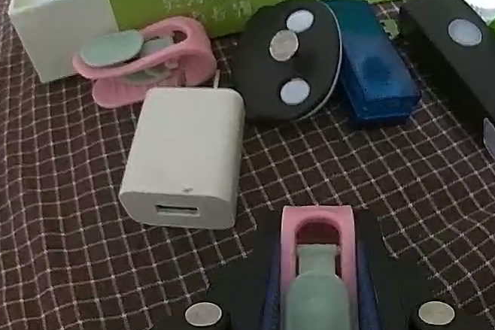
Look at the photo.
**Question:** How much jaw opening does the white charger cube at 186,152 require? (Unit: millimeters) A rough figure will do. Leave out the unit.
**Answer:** 32

